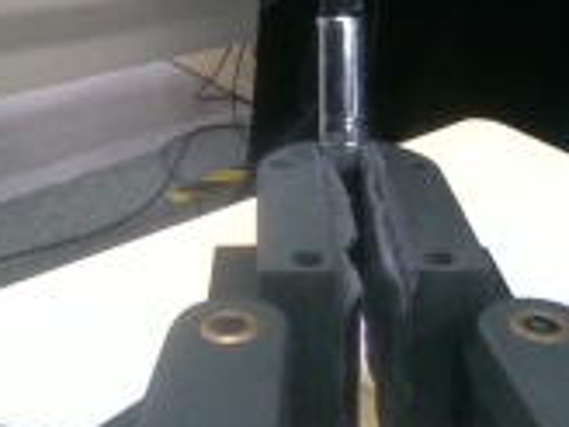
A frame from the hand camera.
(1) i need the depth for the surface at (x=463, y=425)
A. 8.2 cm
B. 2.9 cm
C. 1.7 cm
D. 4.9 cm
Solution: A
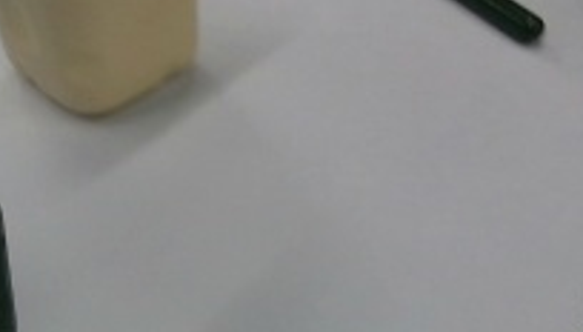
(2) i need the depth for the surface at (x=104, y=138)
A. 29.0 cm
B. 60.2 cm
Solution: A
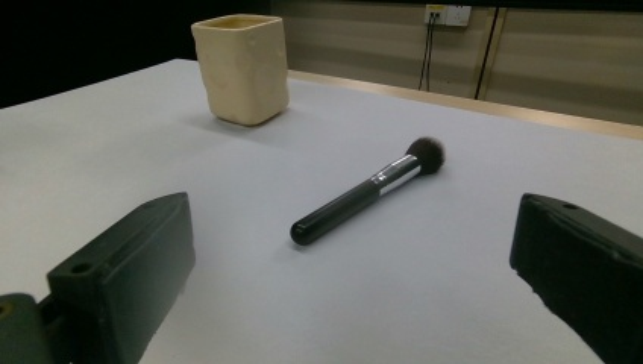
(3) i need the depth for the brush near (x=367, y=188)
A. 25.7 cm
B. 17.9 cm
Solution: A
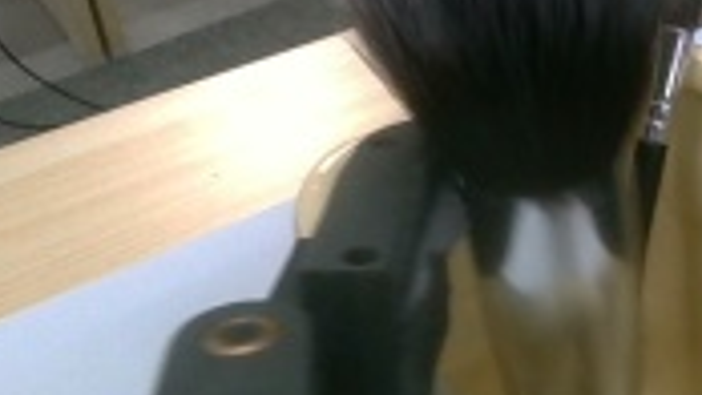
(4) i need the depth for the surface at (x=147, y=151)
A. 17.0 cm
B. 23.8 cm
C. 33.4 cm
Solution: C
